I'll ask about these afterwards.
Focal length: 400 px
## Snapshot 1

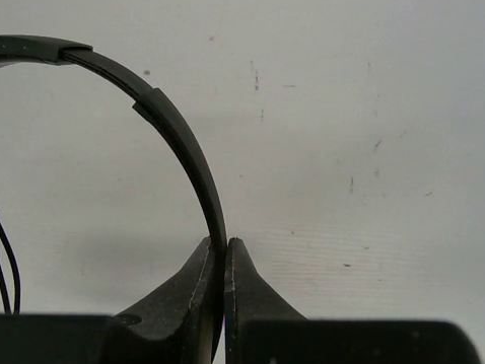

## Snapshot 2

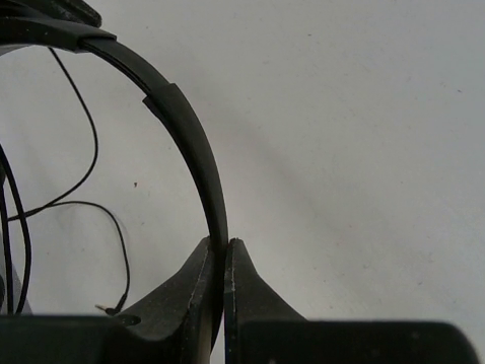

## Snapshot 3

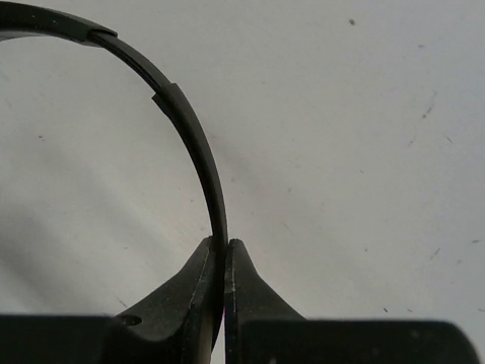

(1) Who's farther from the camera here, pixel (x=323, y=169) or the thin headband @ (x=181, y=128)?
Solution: Pixel (x=323, y=169).
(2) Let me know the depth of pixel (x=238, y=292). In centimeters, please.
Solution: About 9.1 centimeters.
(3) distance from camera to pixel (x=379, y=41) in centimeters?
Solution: About 38.9 centimeters.
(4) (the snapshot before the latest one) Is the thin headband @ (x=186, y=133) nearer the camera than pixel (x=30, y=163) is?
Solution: Yes.
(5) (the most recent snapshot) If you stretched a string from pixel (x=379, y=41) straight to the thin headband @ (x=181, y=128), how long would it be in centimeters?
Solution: About 32.9 centimeters.
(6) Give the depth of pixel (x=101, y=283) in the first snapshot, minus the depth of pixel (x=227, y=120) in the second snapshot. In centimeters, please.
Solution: -9.8 centimeters.
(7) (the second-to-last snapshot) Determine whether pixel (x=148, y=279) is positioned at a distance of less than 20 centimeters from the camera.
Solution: No.
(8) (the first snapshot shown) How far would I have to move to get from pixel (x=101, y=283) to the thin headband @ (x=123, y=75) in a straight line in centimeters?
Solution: About 27.4 centimeters.
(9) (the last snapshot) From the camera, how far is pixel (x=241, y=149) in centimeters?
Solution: About 33.5 centimeters.
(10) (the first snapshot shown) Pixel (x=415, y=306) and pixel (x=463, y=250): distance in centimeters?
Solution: About 5.9 centimeters.
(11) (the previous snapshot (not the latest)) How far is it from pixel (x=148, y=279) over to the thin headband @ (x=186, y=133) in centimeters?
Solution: About 28.4 centimeters.
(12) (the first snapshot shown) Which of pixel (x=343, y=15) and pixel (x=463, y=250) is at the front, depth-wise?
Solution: Pixel (x=463, y=250).
